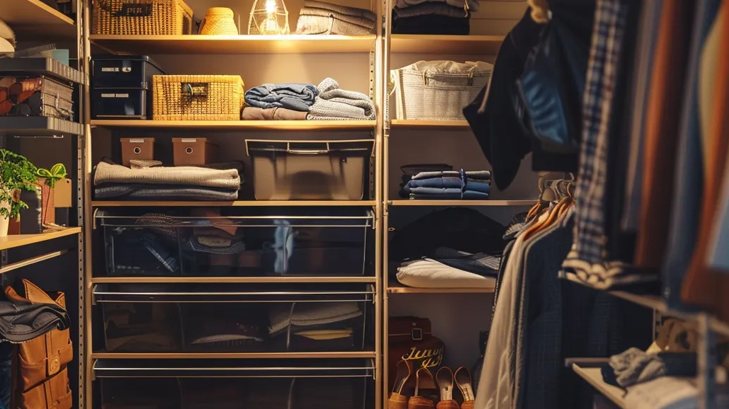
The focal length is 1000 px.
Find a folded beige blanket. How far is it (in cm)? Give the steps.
Position in the image: (166, 176)
Opposite edges: (95, 173), (240, 179)
Span in pixels = sqrt((240 - 95)**2 + (179 - 173)**2) = 145 px
True span ~ 45.4 cm
Distance = focal length * true span / span in pixels = 1000 * 45.4 / 145 = 313.1 cm
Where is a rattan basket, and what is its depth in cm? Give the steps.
Position in the image: (198, 98)
Opposite edges: (154, 98), (244, 97)
Span in pixels = sqrt((244 - 154)**2 + (98 - 97)**2) = 90 px
True span ~ 28.8 cm
Distance = focal length * true span / span in pixels = 1000 * 28.8 / 90 = 320.0 cm
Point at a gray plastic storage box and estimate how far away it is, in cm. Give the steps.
Position in the image: (309, 169)
Opposite edges: (254, 170), (367, 169)
Span in pixels = sqrt((367 - 254)**2 + (170 - 169)**2) = 113 px
True span ~ 36.1 cm
Distance = focal length * true span / span in pixels = 1000 * 36.1 / 113 = 319.5 cm
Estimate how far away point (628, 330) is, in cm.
234.7
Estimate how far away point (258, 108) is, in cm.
318.5
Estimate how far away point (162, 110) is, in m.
3.19
